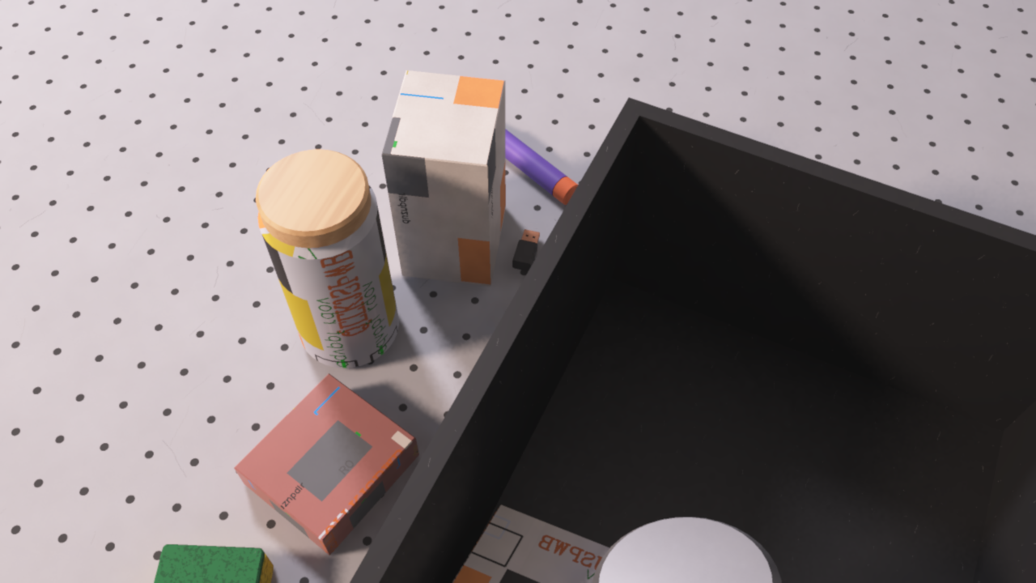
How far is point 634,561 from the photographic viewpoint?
1.403 ft

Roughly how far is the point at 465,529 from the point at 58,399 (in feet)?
0.993

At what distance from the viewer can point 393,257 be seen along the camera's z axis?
0.683 m

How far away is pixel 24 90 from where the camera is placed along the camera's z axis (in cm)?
77.4

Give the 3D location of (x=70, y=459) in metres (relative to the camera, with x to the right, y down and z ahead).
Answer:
(-0.288, 0.108, 0.592)

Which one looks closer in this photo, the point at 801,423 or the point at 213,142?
the point at 801,423

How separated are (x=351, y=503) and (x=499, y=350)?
0.557 ft

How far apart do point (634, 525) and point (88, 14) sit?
0.657m

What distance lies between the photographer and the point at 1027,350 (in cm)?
53.8

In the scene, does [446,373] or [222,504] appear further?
[446,373]

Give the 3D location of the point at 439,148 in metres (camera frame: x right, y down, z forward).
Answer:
(-0.048, -0.088, 0.565)

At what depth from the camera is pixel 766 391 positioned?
0.620 metres

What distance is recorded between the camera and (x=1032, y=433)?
1.810 ft

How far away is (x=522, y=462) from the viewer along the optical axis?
0.590 m

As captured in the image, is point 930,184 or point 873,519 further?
point 930,184

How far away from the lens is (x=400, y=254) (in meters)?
0.650

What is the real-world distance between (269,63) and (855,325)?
52.5cm
